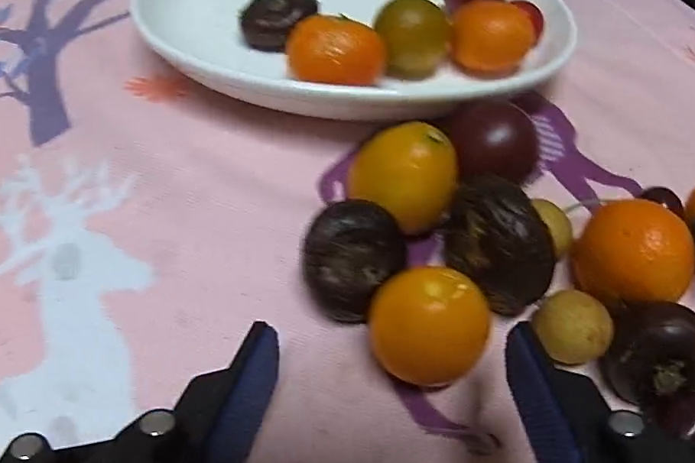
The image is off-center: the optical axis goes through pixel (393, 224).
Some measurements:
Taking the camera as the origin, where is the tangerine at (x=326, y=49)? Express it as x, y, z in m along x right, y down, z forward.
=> [-0.026, -0.069, 0.184]
